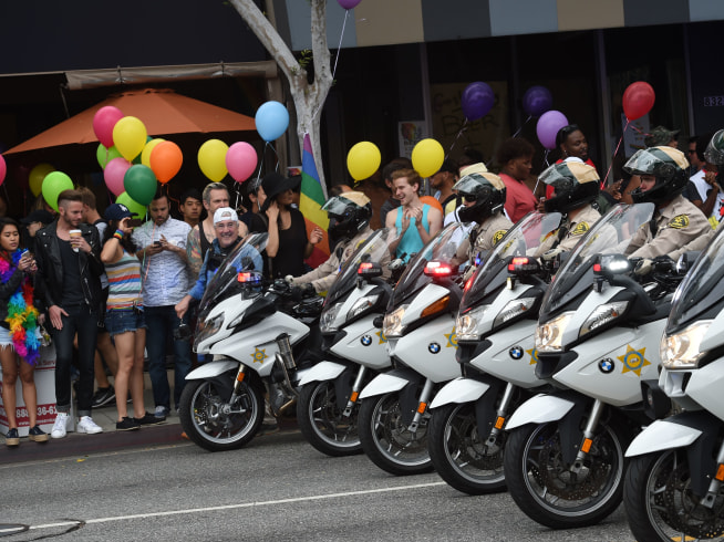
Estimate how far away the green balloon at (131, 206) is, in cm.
1164.1
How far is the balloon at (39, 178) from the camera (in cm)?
1425.0
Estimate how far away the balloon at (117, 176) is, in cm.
1189.1
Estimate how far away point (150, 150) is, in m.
11.969
